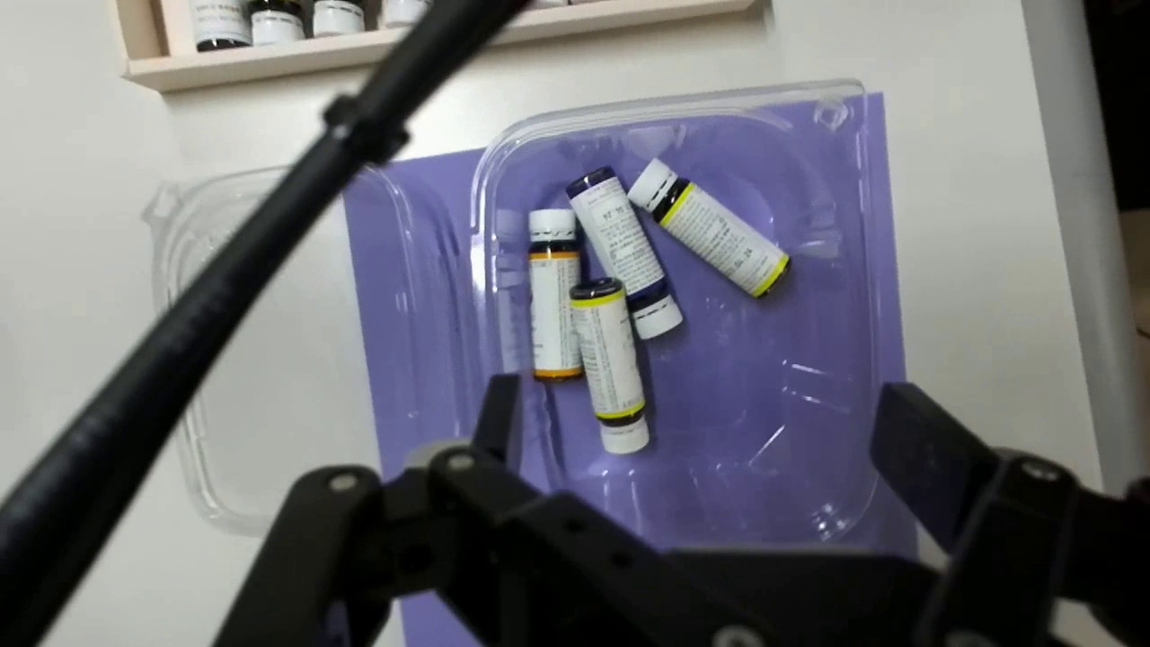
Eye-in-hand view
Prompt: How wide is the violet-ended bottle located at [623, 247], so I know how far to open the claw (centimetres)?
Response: 2.4

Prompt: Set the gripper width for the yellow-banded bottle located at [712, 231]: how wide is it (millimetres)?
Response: 24

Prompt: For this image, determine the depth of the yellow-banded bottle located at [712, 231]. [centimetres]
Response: 28.9

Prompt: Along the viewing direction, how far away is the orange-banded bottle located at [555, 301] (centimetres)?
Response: 29.4

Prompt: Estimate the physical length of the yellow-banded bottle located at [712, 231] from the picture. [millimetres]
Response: 76

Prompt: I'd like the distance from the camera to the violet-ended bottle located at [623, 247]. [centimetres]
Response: 29.1

